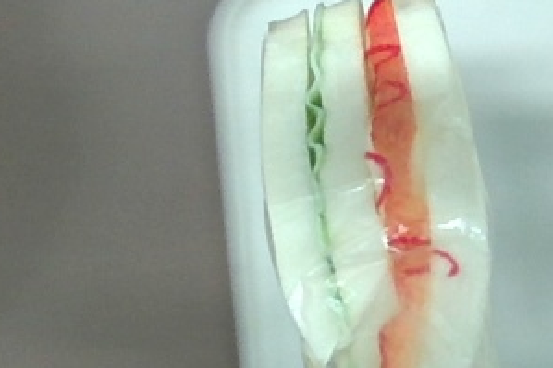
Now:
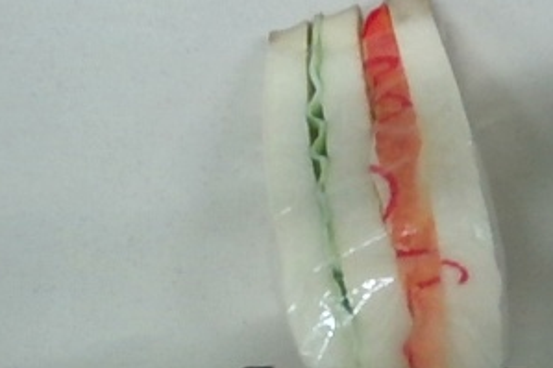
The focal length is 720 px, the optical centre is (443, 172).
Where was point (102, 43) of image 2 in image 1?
[482, 102]
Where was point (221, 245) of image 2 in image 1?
[516, 225]
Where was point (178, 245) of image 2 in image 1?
[491, 221]
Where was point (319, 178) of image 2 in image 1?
moved
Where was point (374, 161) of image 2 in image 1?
moved
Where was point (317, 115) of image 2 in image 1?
moved
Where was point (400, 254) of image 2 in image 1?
moved
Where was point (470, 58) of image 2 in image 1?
out of view
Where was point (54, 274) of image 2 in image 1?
hidden
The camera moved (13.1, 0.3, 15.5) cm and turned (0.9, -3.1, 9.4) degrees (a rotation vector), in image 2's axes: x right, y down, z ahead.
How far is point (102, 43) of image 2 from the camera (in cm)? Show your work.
In image 1: (482, 102)
Lens distortion: small
Corrected for the turn = (482, 102) rotated by (-0.9, 3.1, -9.4) degrees = (510, 104)
Shift in x = 510 - 102 = 408 px
Pixels from centre = 510 - 443 = 67 px
Depth = (focal length * move right - pixels from centre * move ahead) / shift = (720 * 13.1 - 67 * 15.5) / 408 = (9432 - 1038.5) / 408 = 8393.5 / 408 = 20.6 cm
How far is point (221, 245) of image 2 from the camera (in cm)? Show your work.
In image 1: (516, 225)
Lens distortion: small
Corrected for the turn = (516, 225) rotated by (-0.9, 3.1, -9.4) degrees = (564, 221)
Shift in x = 564 - 221 = 343 px
Pixels from centre = 564 - 443 = 121 px
Depth = (focal length * move right - pixels from centre * move ahead) / shift = (720 * 13.1 - 121 * 15.5) / 343 = (9432 - 1875.5) / 343 = 7556.5 / 343 = 22.0 cm
